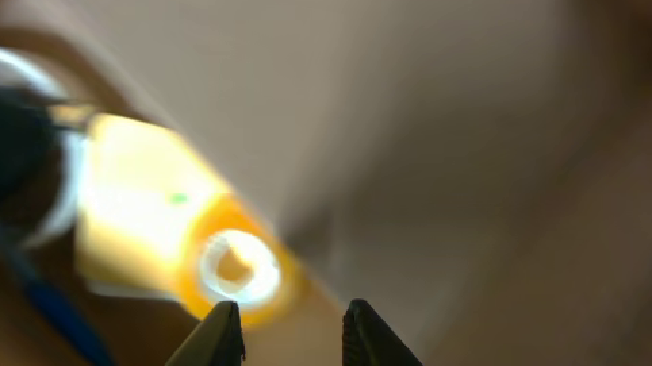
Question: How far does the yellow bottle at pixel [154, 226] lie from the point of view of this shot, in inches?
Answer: Depth: 7.2 in.

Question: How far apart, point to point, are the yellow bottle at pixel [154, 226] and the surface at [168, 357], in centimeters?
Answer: I get 8.5 cm.

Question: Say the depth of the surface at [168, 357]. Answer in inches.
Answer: Somewhere near 8.9 in.

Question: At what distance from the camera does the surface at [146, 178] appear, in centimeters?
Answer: 17.6 cm or so.

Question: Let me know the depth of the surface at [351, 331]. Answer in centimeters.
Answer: Maybe 8.7 cm.

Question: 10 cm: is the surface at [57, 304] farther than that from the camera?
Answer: Yes

